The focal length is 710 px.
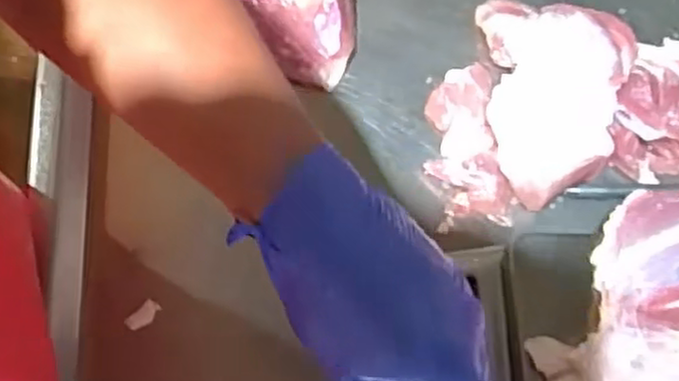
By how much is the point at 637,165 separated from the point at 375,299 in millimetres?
376

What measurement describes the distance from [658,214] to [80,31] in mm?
357

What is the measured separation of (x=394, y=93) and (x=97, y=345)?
33.6 centimetres

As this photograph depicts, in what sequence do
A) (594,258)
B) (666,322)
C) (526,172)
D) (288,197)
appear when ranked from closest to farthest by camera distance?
(288,197)
(666,322)
(594,258)
(526,172)

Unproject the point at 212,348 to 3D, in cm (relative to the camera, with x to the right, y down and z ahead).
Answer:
(-11.3, 14.0, 63.3)

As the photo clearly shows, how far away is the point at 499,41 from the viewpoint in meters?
0.62

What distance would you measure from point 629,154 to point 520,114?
9.7cm

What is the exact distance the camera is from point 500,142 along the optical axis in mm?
582

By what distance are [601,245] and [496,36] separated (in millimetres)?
232

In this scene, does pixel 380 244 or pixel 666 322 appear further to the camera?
pixel 666 322

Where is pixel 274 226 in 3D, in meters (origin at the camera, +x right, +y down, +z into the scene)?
(-0.026, 0.014, 0.289)

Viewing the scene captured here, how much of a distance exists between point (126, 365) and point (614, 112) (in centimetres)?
46.4

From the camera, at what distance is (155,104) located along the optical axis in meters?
0.30

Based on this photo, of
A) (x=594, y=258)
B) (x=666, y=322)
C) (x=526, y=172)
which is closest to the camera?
(x=666, y=322)

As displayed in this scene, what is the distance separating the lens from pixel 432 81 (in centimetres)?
62.0

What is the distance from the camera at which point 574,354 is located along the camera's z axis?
42.6cm

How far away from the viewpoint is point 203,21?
0.974 feet

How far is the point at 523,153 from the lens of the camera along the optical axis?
1.891 feet

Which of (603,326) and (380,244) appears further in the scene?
(603,326)

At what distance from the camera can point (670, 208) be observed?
45.6 cm

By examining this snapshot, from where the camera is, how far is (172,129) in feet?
0.99

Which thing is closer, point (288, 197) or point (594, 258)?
point (288, 197)

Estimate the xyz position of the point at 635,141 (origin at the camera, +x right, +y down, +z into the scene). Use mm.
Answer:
(243, -40, 599)
